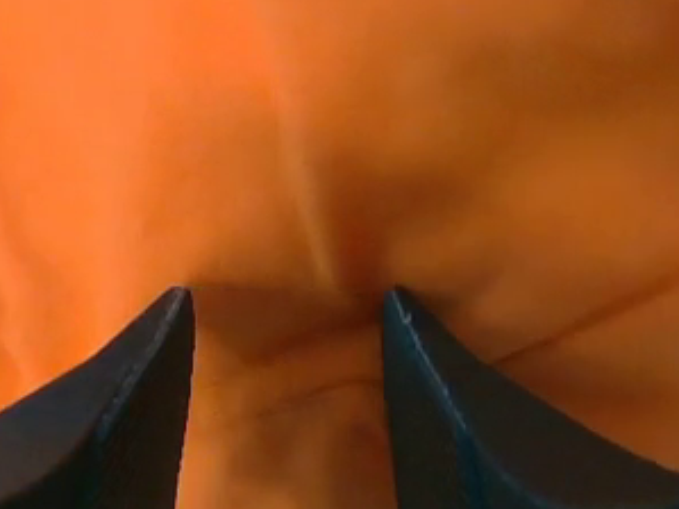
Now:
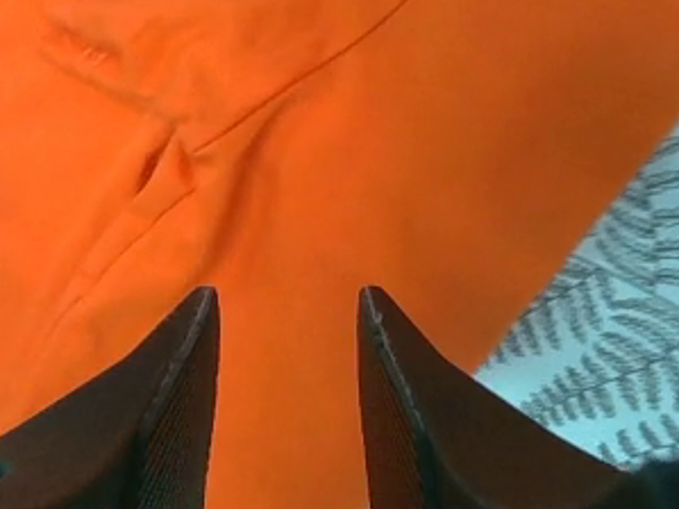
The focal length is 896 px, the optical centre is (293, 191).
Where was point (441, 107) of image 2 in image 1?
hidden
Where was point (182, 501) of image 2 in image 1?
on the gripper
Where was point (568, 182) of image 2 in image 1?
hidden
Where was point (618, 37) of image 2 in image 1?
hidden
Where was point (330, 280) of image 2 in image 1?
out of view
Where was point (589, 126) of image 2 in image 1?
hidden
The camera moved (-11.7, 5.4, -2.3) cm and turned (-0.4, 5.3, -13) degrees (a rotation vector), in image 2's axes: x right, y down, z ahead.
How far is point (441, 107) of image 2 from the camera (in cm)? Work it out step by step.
Match in image 1: hidden, so can't triangulate
Depth by eye ~ 20.8 cm
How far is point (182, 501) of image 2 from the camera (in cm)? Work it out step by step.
Match in image 1: it moves with the camera, so can't triangulate
Depth by eye ~ 10.2 cm
